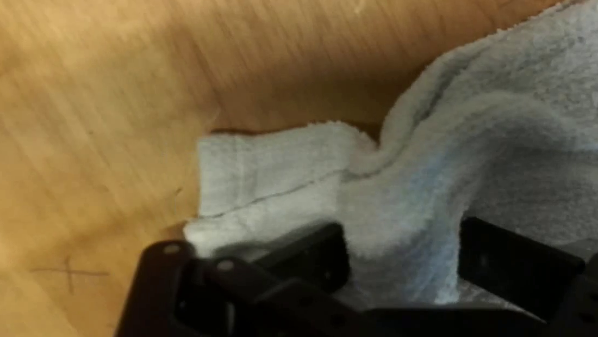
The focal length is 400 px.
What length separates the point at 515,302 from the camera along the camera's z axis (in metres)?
0.089

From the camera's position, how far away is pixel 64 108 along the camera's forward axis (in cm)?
12.9

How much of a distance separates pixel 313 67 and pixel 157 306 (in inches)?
3.28

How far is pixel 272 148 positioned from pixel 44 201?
0.255 ft

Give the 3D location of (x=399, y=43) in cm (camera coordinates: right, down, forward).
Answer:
(3.3, -4.1, 13.0)

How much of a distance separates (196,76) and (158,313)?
7.3cm

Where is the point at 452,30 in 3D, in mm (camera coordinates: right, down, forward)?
(51, -46, 130)

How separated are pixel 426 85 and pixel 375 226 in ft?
0.158

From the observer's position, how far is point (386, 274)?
126mm

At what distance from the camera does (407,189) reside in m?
0.120

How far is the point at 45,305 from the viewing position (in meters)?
0.145

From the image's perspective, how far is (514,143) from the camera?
0.400 feet

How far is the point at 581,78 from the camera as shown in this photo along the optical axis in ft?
0.391

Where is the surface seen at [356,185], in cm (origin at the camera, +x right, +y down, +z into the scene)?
(1.9, 0.5, 12.8)

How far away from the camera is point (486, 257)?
5.17 inches

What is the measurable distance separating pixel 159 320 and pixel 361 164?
0.073 metres

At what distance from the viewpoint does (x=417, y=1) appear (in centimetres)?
12.7

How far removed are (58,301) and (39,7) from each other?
0.098 meters
